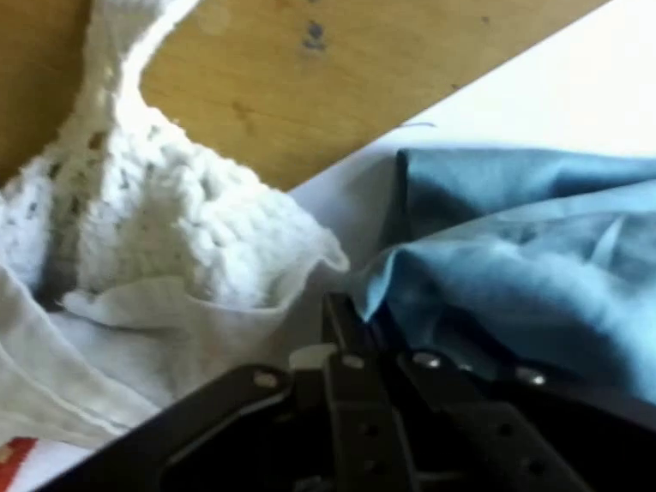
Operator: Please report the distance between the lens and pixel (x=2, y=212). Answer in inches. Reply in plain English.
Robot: From the viewpoint of this photo, pixel (x=2, y=212) is 7.9 in away.
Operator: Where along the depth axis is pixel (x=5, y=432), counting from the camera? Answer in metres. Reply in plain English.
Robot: The camera sees pixel (x=5, y=432) at a depth of 0.171 m.
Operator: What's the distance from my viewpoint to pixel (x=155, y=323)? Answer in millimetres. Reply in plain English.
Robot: The depth of pixel (x=155, y=323) is 199 mm.
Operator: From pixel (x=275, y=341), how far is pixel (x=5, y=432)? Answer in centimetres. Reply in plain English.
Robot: Measured point to point, pixel (x=275, y=341) and pixel (x=5, y=432) are 8.3 cm apart.
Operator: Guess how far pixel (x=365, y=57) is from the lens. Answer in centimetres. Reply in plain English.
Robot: Looking through the camera, pixel (x=365, y=57) is about 22.6 cm away.
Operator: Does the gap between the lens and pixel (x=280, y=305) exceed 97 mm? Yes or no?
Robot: Yes.
